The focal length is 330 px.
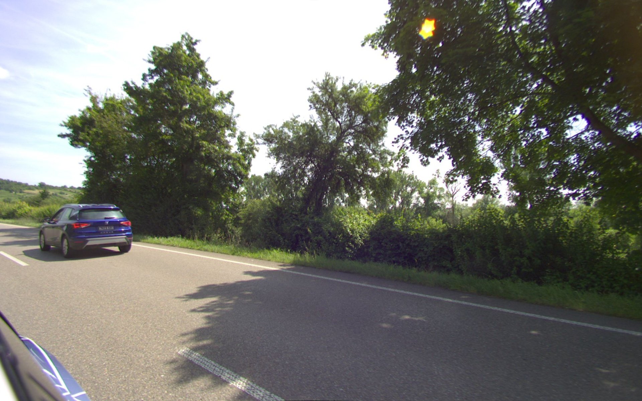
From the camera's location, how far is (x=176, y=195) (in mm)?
16993

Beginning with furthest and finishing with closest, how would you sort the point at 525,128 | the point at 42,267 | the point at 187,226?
the point at 187,226 → the point at 525,128 → the point at 42,267

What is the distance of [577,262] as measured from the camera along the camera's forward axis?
277 inches

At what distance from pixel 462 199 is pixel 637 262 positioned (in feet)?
15.3

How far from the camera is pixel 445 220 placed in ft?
28.8

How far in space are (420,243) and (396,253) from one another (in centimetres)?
73

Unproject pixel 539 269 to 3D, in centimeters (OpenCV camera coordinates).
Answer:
(497, 152, 741)

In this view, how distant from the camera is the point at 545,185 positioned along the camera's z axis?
1011 cm

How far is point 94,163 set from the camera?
23.6 meters

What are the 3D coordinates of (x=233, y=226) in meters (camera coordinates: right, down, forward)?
(-11.71, 3.76, 47.26)

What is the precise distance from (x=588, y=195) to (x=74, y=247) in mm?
13074

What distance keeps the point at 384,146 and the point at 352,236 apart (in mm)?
4603

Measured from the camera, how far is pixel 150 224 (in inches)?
368

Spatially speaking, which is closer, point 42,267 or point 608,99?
point 608,99

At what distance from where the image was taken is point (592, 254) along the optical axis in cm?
712

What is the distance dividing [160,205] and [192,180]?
259 cm

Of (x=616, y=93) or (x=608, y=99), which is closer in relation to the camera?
(x=616, y=93)

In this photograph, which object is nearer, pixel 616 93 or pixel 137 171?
pixel 616 93

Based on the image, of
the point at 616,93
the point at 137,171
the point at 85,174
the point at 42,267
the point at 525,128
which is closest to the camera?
the point at 616,93

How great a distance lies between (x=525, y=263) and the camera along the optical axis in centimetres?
708

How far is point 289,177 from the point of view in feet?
44.1

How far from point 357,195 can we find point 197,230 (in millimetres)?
7966

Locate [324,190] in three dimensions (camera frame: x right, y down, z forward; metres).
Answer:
(0.37, -0.33, 13.76)
